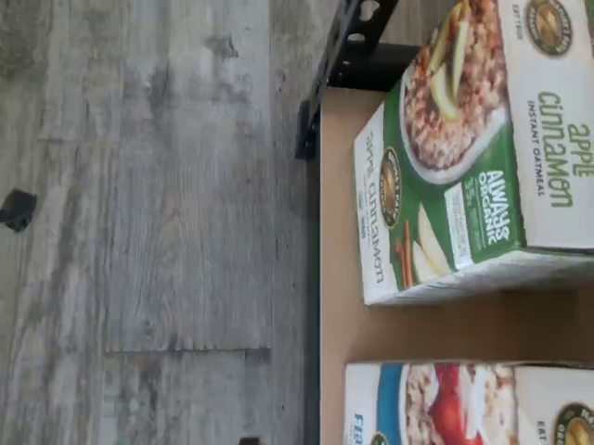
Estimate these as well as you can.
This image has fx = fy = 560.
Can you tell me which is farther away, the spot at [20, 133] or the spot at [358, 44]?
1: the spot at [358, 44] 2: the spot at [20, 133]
2
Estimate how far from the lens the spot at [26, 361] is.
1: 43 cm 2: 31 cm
1
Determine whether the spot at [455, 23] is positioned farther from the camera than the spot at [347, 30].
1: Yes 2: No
2
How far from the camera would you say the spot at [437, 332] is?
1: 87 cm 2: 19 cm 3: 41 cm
3
